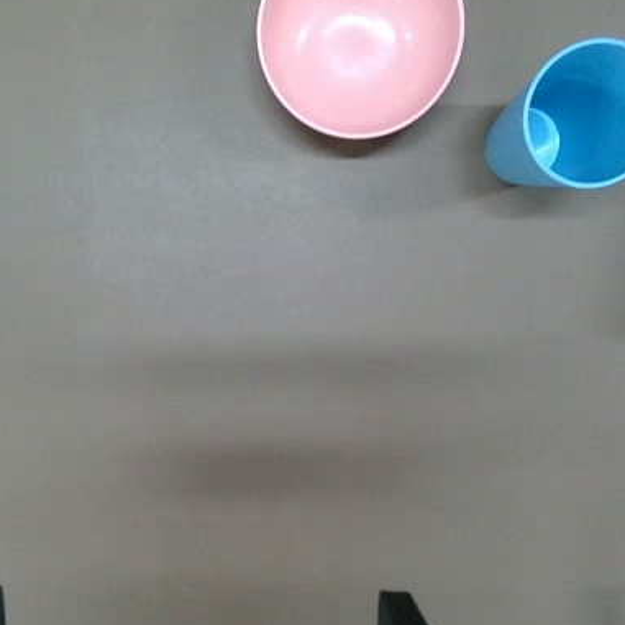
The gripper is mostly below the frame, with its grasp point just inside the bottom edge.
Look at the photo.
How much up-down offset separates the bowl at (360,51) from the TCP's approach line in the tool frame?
up by 0.255 m
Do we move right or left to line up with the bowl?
right
